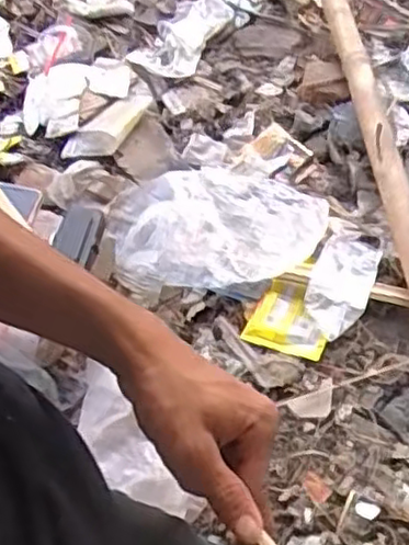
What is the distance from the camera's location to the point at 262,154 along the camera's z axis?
1.057m

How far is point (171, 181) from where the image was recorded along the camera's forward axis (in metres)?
1.000

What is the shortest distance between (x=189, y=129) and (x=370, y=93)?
274mm

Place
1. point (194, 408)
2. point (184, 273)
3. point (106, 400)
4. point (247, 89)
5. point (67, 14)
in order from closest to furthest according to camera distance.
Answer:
point (194, 408) < point (106, 400) < point (184, 273) < point (247, 89) < point (67, 14)

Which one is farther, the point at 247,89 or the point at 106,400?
the point at 247,89

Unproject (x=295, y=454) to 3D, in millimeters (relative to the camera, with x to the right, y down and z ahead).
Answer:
(102, 202, 818)

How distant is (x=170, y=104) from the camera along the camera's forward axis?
1132 mm

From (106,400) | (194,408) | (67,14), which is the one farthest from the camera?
(67,14)

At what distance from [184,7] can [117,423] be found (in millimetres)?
716

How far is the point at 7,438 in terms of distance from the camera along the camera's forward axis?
481mm

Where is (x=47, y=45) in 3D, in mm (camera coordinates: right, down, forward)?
(-252, -368, 1220)

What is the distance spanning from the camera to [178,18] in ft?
3.973

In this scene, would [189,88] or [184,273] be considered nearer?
[184,273]

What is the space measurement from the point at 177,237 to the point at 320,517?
15.75 inches

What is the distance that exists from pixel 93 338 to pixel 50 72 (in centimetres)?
77.2

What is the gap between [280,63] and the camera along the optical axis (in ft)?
3.777

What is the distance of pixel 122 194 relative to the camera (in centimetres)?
102.1

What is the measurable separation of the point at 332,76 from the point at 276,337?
44.1 cm

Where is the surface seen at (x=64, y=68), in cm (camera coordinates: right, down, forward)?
(-21.2, -31.1, 114.6)

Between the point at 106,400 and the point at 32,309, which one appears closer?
the point at 32,309

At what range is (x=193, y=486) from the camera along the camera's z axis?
1.529 feet

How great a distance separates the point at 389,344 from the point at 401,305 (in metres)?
0.053

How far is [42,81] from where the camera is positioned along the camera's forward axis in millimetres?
1149
